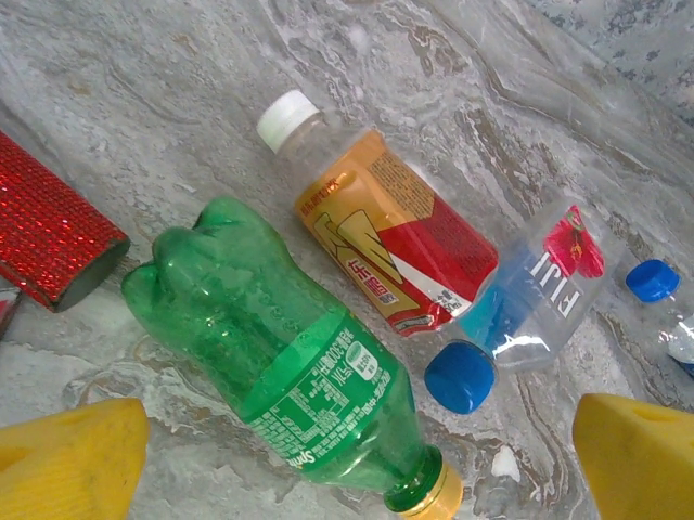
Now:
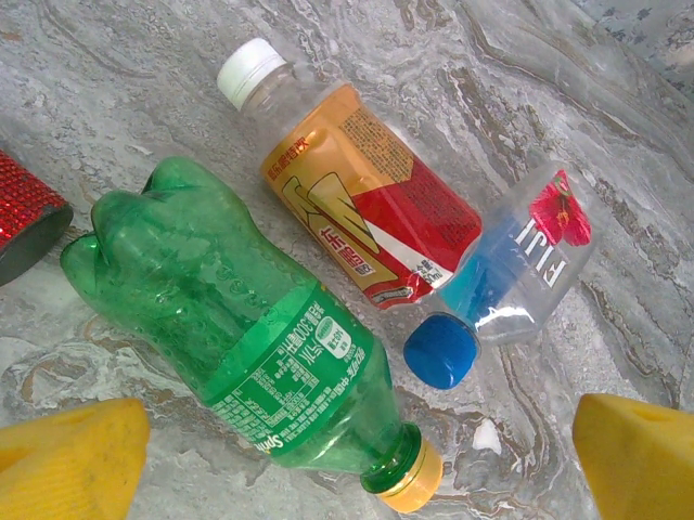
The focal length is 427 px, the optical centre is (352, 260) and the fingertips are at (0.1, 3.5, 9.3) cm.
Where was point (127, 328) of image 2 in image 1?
[176, 349]
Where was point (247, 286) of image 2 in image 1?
[284, 312]
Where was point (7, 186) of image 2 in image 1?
[80, 222]
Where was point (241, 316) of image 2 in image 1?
[277, 340]
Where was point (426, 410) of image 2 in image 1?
[446, 435]
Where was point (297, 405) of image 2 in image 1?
[329, 423]
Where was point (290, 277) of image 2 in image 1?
[322, 305]
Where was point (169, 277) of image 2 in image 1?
[217, 304]
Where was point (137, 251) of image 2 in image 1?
[190, 280]
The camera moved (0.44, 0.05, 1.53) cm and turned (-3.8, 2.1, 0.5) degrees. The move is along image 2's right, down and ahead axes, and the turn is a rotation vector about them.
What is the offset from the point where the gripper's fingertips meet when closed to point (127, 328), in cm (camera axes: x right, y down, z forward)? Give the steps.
Match in image 1: (176, 349)
Lens distortion: small
Corrected for the turn = (176, 349) rotated by (3.8, -2.1, -0.5) degrees = (160, 323)
Disparity in x = 160 − 127 = 33 px
Pixels from centre = 160 − 352 = -192 px
Depth = (focal length × move right − pixels from centre × move ahead) ÷ disparity = (427 × 0.44 − (-192) × 1.53) ÷ 33 = (187.88 − (-293.76)) ÷ 33 = 481.64 ÷ 33 = 14.6 cm
Right of the camera = (x − centre x) × depth ÷ focal length = (127 − 352) × 14.6 ÷ 427 = -7.7 cm
Down from the camera = (y − centre y) × depth ÷ focal length = (328 − 260) × 14.6 ÷ 427 = 2.3 cm
From the fingertips = (right, down, depth) − fingertips = (-7.7, 2.3, 14.6) − (0.1, 3.5, 9.3) = (-7.8, -1.2, 5.3) cm
Would the fingertips close on that exact spot? no
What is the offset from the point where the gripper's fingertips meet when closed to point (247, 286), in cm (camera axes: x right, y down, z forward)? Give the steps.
Match in image 1: (284, 312)
Lens distortion: small
Corrected for the turn = (284, 312) rotated by (3.8, -2.1, -0.5) degrees = (269, 284)
Disparity in x = 269 − 247 = 22 px
Pixels from centre = 269 − 352 = -83 px
Depth = (focal length × move right − pixels from centre × move ahead) ÷ disparity = (427 × 0.44 − (-83) × 1.53) ÷ 22 = (187.88 − (-126.99)) ÷ 22 = 314.87 ÷ 22 = 14.3 cm
Right of the camera = (x − centre x) × depth ÷ focal length = (247 − 352) × 14.3 ÷ 427 = -3.5 cm
Down from the camera = (y − centre y) × depth ÷ focal length = (286 − 260) × 14.3 ÷ 427 = 0.9 cm
From the fingertips = (right, down, depth) − fingertips = (-3.5, 0.9, 14.3) − (0.1, 3.5, 9.3) = (-3.6, -2.6, 5.0) cm
Would the fingertips close on that exact spot? no
